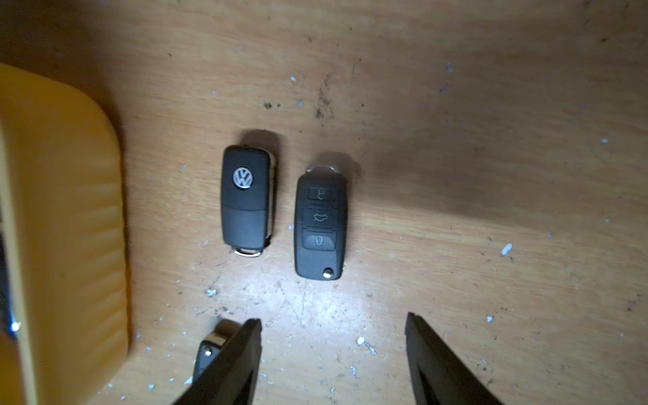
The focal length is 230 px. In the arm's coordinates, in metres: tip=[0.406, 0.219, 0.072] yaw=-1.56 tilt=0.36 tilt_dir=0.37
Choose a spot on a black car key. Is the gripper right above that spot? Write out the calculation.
Black car key: pixel (320, 204)
Where the gripper would land: (338, 276)
Error right in the image ≈ -0.012 m
Error up in the image ≈ 0.042 m
Image right, in the arm's axes = (cos(yaw), sin(yaw)) = (cos(-1.56), sin(-1.56)) = (0.011, -1.000)
Image up, in the arm's axes = (-sin(yaw), cos(yaw)) = (1.000, 0.011)
Move = error right · image right + error up · image up = -0.012 · (0.011, -1.000) + 0.042 · (1.000, 0.011) = (0.042, 0.012) m
Target = tip + move = (0.406, 0.219) + (0.042, 0.012) = (0.448, 0.231) m
Length of the move = √(0.042² + 0.012²) = 0.044 m
Lined up (within 0.02 m)? 0.044 ≥ 0.02, so no
